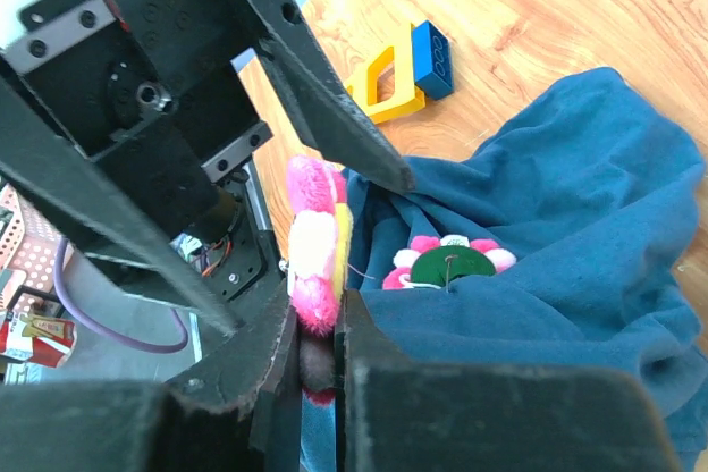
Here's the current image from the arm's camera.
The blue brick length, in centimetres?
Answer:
Somewhere around 7.0 centimetres.
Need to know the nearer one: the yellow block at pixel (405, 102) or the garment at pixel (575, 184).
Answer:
That would be the garment.
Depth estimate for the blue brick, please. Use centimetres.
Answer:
It's about 41.9 centimetres away.
